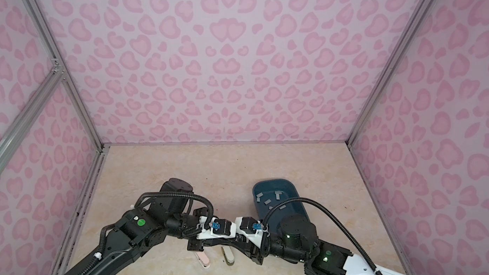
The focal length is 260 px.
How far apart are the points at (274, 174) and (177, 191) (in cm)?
67.2
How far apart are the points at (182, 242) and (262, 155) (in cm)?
52.9
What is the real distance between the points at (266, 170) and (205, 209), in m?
0.579
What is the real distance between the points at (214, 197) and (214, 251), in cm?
22.5
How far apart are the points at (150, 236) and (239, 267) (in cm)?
46.8
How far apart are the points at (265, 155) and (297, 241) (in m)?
0.663
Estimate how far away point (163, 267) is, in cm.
87.5
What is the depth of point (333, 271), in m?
0.538
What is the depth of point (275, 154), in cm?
119.3
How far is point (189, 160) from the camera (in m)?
1.180
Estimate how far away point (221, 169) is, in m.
1.143
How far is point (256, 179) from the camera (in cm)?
110.0
